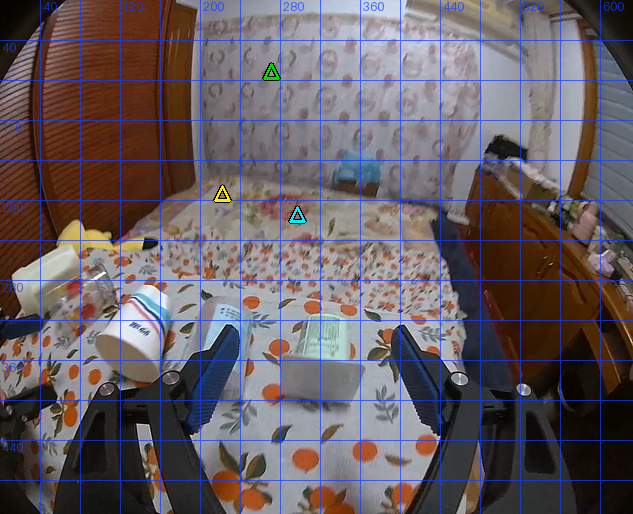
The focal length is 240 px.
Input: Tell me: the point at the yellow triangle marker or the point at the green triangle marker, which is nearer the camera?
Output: point at the yellow triangle marker
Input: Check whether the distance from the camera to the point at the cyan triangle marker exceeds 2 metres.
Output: no
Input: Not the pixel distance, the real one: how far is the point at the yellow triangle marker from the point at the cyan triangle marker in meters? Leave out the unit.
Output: 0.447
